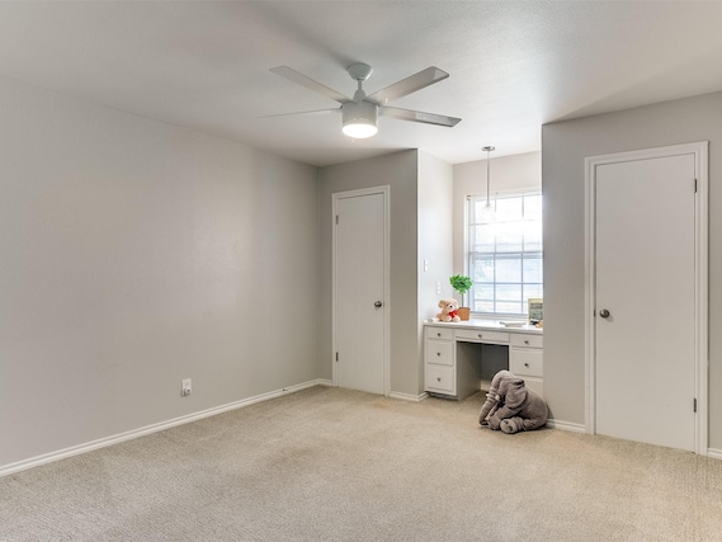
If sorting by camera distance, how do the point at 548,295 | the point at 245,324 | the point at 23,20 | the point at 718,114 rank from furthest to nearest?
the point at 245,324 → the point at 548,295 → the point at 718,114 → the point at 23,20

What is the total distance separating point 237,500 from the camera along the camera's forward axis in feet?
8.15

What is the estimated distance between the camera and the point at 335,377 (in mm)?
5013

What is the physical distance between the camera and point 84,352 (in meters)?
3.19

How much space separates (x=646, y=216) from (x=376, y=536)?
2.72 meters

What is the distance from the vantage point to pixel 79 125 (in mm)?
3211

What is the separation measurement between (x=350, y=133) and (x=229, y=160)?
73.0 inches

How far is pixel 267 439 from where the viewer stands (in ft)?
11.1

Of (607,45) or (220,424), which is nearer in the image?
(607,45)

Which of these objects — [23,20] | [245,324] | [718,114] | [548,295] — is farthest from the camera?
[245,324]

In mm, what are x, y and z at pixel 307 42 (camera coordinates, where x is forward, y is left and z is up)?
(2406, 273, 1176)

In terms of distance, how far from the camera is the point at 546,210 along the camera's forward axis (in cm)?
364

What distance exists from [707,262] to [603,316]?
736 mm

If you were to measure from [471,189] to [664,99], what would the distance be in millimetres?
2079

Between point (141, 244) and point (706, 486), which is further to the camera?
point (141, 244)

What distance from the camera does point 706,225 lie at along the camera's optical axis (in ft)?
9.77

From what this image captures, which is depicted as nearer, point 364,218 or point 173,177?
point 173,177

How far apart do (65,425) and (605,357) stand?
375cm

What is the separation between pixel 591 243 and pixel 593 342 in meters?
0.74

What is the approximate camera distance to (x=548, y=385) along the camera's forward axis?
363cm

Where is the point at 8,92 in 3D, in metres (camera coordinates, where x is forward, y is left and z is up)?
(2.88, 2.14, 1.09)

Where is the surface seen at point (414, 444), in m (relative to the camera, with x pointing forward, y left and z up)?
(3.26, -0.38, -1.22)

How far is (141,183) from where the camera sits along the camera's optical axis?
3.56 metres
